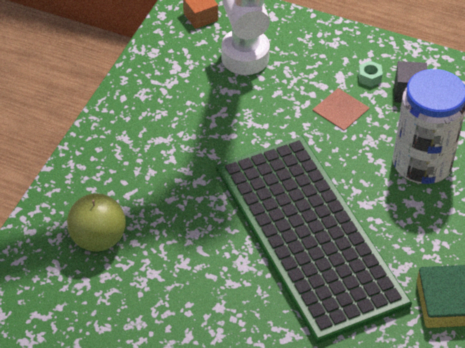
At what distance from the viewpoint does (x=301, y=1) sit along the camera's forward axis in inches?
112.86

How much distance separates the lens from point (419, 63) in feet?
5.453

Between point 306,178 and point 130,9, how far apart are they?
4.115 feet

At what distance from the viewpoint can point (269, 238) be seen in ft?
4.896

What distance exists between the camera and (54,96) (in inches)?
104.54

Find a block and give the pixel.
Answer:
(200, 11)

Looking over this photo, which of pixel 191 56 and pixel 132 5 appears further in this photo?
pixel 132 5

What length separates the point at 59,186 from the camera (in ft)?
5.142

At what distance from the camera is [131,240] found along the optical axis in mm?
1511

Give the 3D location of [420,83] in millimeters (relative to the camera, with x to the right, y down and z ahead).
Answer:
(238, -116, 1492)

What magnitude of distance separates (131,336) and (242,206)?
232 mm

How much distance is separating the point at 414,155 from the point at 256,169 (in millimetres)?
209

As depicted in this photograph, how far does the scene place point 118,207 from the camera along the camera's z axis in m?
1.474

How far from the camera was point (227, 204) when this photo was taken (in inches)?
61.02

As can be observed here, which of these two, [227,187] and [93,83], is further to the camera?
[93,83]

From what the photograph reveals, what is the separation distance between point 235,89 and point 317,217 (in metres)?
0.268

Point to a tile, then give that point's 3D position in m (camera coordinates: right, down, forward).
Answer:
(341,109), at (0.153, -0.092, 1.658)

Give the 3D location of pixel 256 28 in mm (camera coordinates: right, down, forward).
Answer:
(34, -203, 1641)

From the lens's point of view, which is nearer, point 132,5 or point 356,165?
point 356,165
